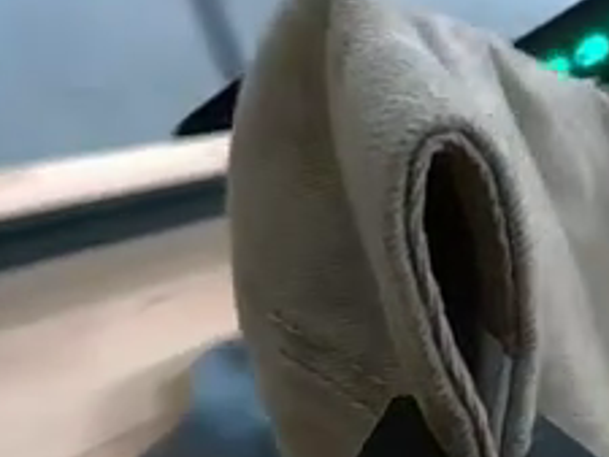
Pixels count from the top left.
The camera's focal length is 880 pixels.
Between the spot at (x=136, y=342) and the spot at (x=139, y=112), the object deeper in the scene is the spot at (x=139, y=112).
The estimated distance from the spot at (x=139, y=112) to the spot at (x=326, y=431) is 1.573 meters.
In the real scene, the spot at (x=415, y=220) and the spot at (x=136, y=342) are separated by 0.362 meters, point to point.
In the real scene, the spot at (x=158, y=214) and the spot at (x=136, y=398) are separated by 0.095 meters, point to point.
The estimated depth of the spot at (x=326, y=431) from the camera is 0.125 meters.
From the viewpoint, the spot at (x=85, y=201) is farther than the spot at (x=415, y=220) by approximately 0.340 meters.
The z-distance from the camera to the spot at (x=136, y=398) is 0.426 meters.
